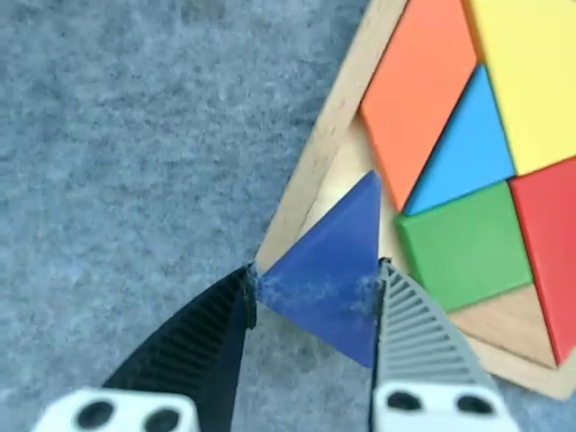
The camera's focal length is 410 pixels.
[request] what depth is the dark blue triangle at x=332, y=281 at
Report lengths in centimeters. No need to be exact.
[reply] 11 centimeters.
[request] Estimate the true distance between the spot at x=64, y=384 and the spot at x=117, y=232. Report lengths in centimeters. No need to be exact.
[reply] 6 centimeters.
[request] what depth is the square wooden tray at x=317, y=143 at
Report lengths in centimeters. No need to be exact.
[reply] 13 centimeters.
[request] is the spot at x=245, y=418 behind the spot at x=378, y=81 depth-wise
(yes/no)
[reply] Yes.
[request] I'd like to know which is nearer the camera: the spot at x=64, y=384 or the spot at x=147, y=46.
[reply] The spot at x=147, y=46.
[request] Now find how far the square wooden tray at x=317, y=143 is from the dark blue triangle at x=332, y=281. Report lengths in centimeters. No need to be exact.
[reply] 4 centimeters.
